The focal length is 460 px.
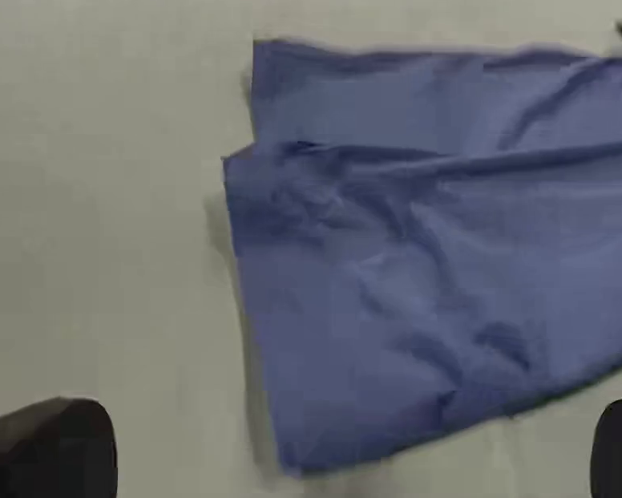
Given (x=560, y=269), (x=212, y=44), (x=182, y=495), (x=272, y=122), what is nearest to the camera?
(x=182, y=495)

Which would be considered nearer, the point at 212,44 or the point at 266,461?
the point at 266,461

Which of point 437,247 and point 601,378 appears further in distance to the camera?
point 437,247

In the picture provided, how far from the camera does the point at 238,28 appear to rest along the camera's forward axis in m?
0.437

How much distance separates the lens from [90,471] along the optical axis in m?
0.082

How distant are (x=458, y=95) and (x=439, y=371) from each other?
23.3 centimetres

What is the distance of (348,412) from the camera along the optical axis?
0.186 metres

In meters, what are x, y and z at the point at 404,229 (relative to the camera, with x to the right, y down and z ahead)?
(0.051, -0.010, 0.247)

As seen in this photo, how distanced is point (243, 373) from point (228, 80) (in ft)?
0.855

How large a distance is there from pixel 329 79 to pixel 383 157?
11.1cm

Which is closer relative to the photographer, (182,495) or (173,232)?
(182,495)

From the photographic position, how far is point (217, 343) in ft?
0.704

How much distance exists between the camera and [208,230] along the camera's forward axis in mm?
260

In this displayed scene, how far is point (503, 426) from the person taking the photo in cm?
18.1

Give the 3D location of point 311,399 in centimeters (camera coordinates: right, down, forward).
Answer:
(-0.1, 6.5, 19.0)

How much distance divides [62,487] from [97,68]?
0.425 m

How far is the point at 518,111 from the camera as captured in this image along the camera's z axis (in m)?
0.315

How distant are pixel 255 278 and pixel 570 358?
15.8 cm

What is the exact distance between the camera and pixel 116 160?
30.4cm

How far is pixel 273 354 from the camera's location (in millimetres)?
203

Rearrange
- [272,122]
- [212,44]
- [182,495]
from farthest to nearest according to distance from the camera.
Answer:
1. [212,44]
2. [272,122]
3. [182,495]

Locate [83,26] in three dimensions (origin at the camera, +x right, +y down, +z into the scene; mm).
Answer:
(-289, -263, 475)

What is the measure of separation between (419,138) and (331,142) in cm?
6.2
